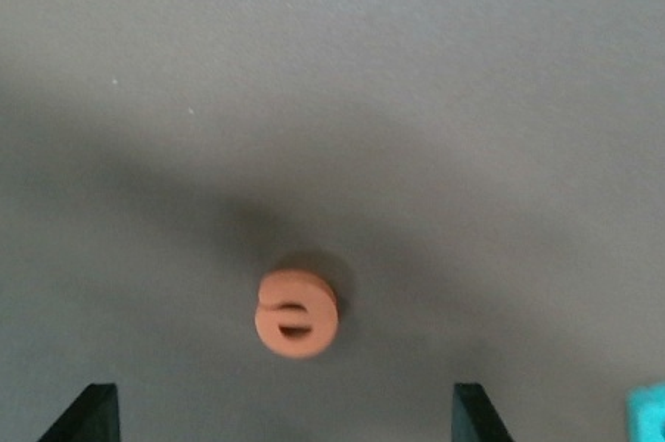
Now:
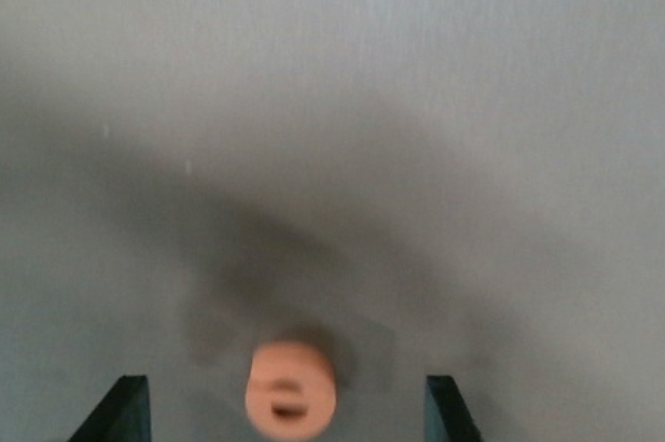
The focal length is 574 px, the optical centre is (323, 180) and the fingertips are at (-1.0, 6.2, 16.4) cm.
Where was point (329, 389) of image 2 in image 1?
[331, 310]
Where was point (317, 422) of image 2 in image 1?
[321, 339]
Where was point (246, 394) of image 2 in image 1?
[256, 314]
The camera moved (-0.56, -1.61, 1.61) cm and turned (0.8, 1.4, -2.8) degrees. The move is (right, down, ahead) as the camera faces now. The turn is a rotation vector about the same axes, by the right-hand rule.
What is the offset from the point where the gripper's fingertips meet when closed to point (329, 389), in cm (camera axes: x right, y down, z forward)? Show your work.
Same point in image 1: (331, 310)
Lens distortion: small
With the camera's turn undone = (331, 310) rotated by (-0.8, -1.4, 2.8) degrees = (310, 318)
Shift in y = 318 − 389 = -71 px
Pixels from centre = 318 − 180 = 138 px
Depth = (focal length × move down − pixels from centre × move ahead) / shift = (574 × (-1.61) − 138 × 1.61) / (-71) = (-924.14 − 222.18) / (-71) = -1146.32 / (-71) = 16.1 cm
Right of the camera = (x − centre x) × depth / focal length = (329 − 323) × 16.1 / 574 = 0.2 cm
Down from the camera = (y − centre y) × depth / focal length = (389 − 180) × 16.1 / 574 = 5.9 cm
From the fingertips = (right, down, depth) − fingertips = (0.2, 5.9, 16.1) − (-1.0, 6.2, 16.4) = (1.2, -0.3, -0.3) cm
If I closed now, would that point be between the fingertips? yes
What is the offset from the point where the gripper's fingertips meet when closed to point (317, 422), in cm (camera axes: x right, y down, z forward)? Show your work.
Same point in image 1: (321, 339)
Lens distortion: small
With the camera's turn undone = (321, 339) rotated by (-0.8, -1.4, 2.8) degrees = (299, 347)
Shift in y = 347 − 422 = -75 px
Pixels from centre = 347 − 180 = 167 px
Depth = (focal length × move down − pixels from centre × move ahead) / shift = (574 × (-1.61) − 167 × 1.61) / (-75) = (-924.14 − 268.87) / (-75) = -1193.01 / (-75) = 15.9 cm
Right of the camera = (x − centre x) × depth / focal length = (317 − 323) × 15.9 / 574 = -0.2 cm
Down from the camera = (y − centre y) × depth / focal length = (422 − 180) × 15.9 / 574 = 6.7 cm
From the fingertips = (right, down, depth) − fingertips = (-0.2, 6.7, 15.9) − (-1.0, 6.2, 16.4) = (0.8, 0.5, -0.5) cm
If I closed now, would that point be between the fingertips? yes
